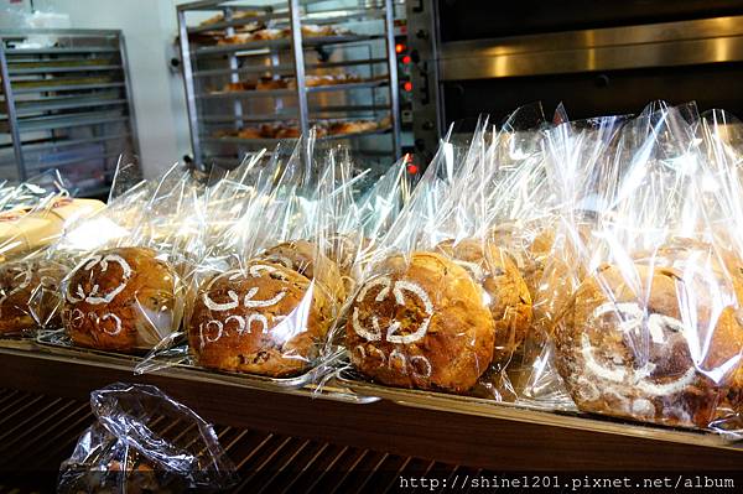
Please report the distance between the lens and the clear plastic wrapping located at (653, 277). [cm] ~101.2 centimeters
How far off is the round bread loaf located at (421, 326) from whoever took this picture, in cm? ~106.5 centimeters
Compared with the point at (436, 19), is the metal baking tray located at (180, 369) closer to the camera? yes
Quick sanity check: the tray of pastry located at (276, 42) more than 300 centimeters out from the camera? yes
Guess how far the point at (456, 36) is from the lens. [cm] ~280.2 centimeters
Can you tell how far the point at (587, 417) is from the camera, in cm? ~99.6 centimeters
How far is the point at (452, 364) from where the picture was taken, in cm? ~105.5 centimeters
